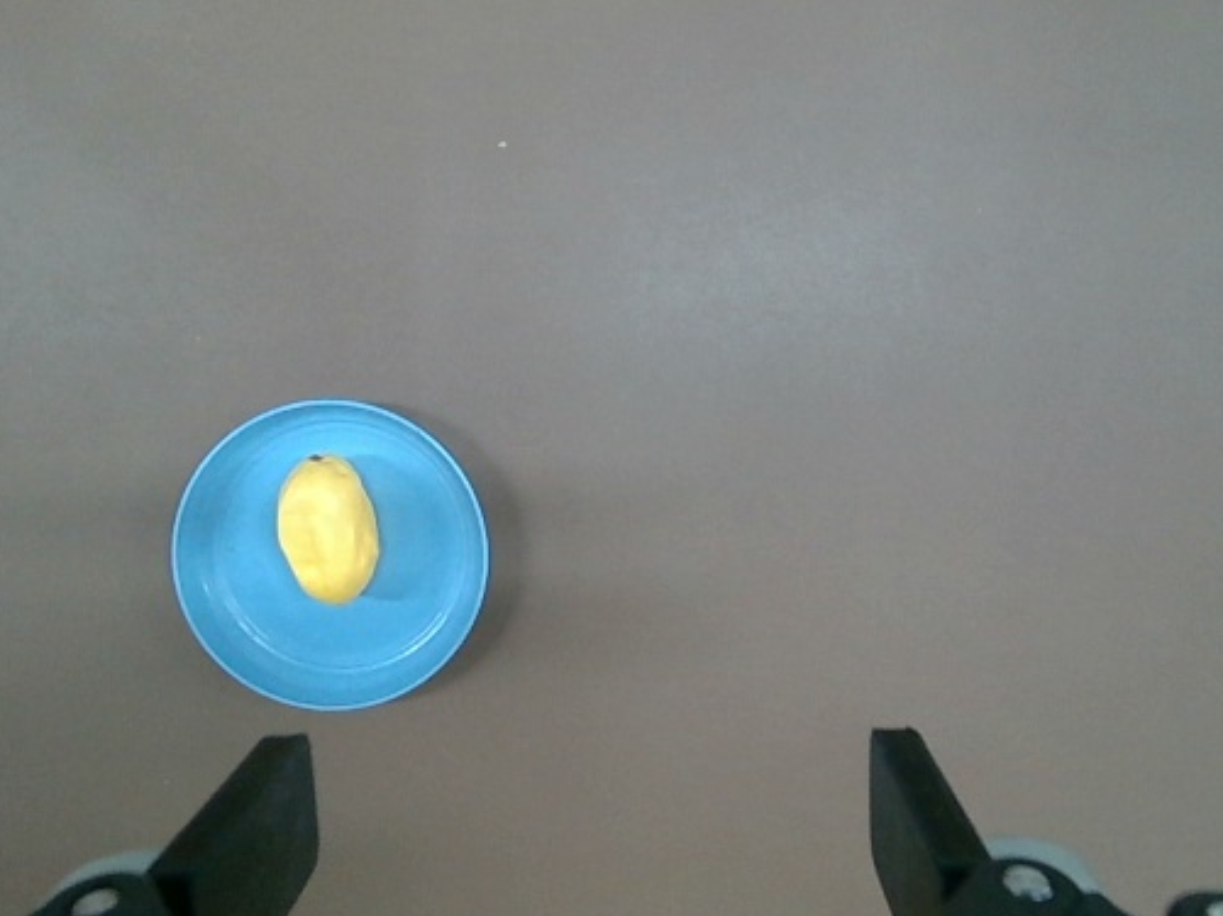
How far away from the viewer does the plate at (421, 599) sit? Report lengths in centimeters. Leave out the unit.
61.3

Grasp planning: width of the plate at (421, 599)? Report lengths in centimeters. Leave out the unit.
19.9

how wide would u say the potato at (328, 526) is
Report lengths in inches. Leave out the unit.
2.2

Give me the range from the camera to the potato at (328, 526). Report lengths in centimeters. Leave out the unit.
55.3

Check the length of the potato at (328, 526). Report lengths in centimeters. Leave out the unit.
8.3

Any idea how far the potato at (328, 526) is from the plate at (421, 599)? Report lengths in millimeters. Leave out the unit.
90

